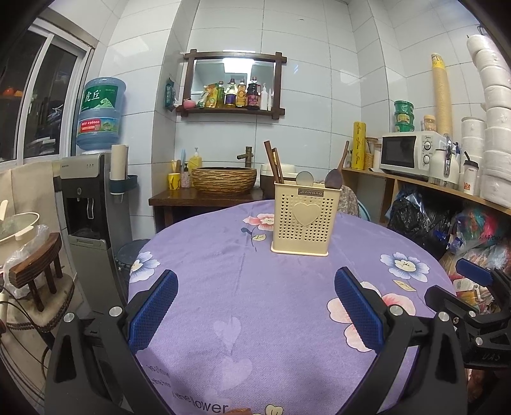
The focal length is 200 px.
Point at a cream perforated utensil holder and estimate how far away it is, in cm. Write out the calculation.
Position in the image: (306, 211)
Opposite edges: (274, 216), (334, 221)
Size in the image = sqrt((334 - 274)^2 + (221 - 216)^2) = 60 px
Actual size ≈ 12.9 cm
Distance from the camera = focal length * actual size / size in the image = 200 * 12.9 / 60 = 43.0 cm
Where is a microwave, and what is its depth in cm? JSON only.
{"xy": [407, 153], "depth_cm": 82.0}
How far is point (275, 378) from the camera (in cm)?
14.7
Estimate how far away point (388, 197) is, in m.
1.116
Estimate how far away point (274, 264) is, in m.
0.380
